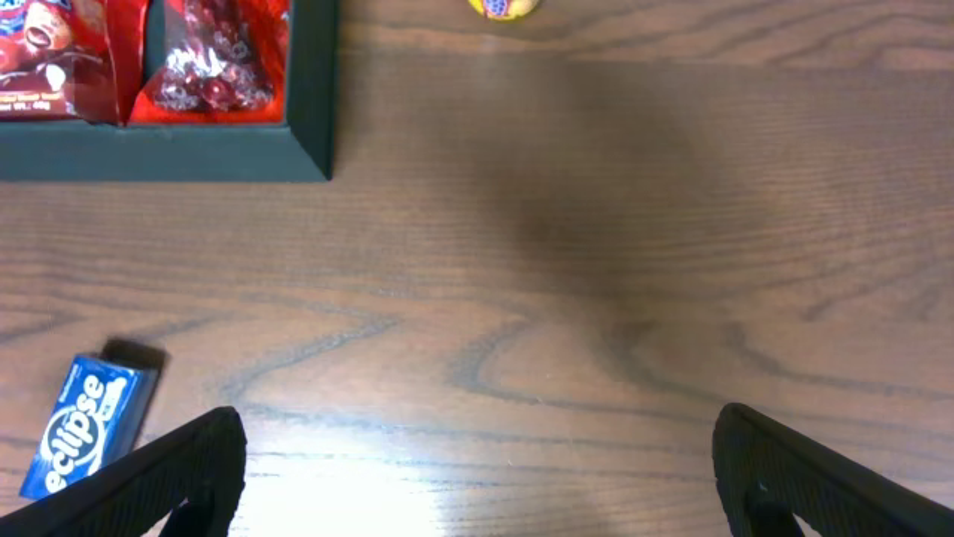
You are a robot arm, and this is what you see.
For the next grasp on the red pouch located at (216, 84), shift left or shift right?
left
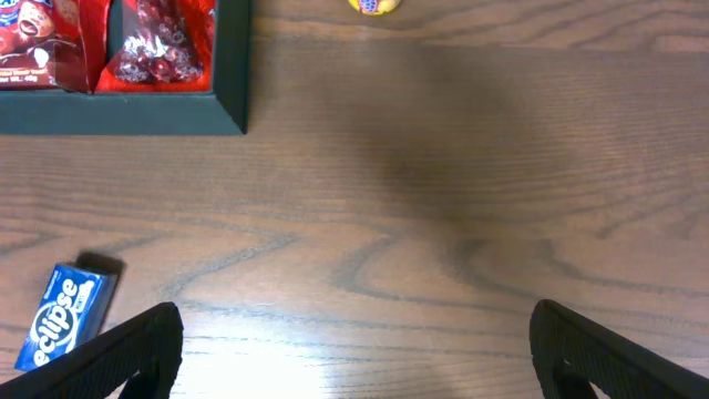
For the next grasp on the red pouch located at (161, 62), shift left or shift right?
left
